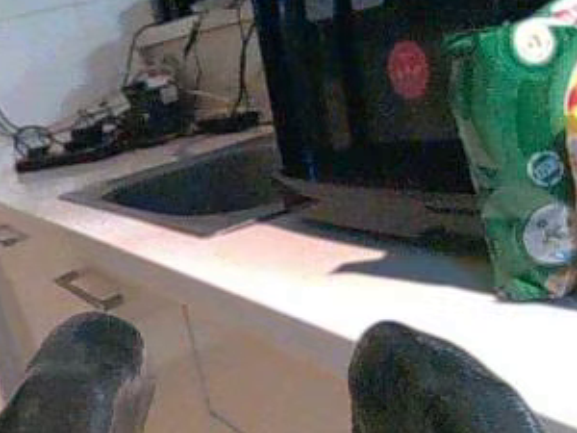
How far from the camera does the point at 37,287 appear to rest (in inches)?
42.97

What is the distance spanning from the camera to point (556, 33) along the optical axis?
0.439 m

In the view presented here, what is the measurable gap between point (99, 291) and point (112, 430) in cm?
82.1

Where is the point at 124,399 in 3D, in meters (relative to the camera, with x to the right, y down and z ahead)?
(-0.017, 0.019, 0.077)

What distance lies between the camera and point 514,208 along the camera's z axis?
1.494 feet

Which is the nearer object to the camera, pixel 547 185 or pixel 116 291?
pixel 547 185

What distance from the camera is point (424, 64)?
592 mm

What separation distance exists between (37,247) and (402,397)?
3.265ft

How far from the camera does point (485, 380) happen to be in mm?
81

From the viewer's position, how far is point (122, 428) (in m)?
0.074

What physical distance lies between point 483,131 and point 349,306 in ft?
0.447

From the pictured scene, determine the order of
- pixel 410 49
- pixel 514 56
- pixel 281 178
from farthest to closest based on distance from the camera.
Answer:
pixel 281 178 > pixel 410 49 > pixel 514 56

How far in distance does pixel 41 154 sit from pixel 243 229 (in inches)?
29.33

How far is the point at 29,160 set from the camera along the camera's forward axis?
4.496ft

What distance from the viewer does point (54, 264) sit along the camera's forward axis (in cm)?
96.9

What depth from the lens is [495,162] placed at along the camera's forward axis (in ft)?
1.487

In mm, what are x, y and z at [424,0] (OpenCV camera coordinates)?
(92, -149, 572)

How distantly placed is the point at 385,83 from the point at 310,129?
10.6cm

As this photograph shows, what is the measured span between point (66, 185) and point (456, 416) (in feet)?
3.700

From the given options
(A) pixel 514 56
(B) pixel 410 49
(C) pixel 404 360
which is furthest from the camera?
(B) pixel 410 49

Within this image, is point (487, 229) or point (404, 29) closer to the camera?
point (487, 229)

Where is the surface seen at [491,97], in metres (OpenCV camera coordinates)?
(0.106, -0.062, 0.438)

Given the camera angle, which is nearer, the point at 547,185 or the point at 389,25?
the point at 547,185
